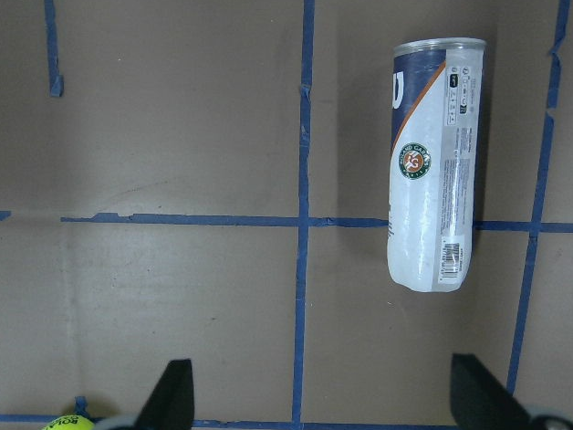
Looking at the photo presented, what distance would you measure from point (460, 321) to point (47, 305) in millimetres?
444

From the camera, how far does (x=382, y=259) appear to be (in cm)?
44.0

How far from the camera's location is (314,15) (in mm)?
391

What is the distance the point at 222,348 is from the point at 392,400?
0.200 m

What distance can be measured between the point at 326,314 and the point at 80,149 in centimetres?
30.3

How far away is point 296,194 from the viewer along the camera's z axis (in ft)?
1.399

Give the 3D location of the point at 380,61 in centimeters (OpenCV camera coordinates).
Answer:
(9.0, -14.6, 39.9)

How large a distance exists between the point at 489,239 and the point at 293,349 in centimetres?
23.7

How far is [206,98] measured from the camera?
408 millimetres

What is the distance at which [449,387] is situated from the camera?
469 millimetres

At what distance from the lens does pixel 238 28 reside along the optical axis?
39.5cm

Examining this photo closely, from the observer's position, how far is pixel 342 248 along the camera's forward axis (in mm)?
438

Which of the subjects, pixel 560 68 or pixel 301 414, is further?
pixel 301 414

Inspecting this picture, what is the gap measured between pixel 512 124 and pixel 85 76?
417 mm

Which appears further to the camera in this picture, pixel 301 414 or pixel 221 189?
pixel 301 414

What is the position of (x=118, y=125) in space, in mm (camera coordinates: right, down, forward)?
(-165, -88, 415)

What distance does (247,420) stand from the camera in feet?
1.580

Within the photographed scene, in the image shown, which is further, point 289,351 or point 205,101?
point 289,351

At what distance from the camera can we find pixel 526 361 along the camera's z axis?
46.1 cm

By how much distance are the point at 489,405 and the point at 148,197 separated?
37.6cm

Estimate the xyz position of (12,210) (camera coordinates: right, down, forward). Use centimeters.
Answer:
(-28.2, -0.5, 43.5)
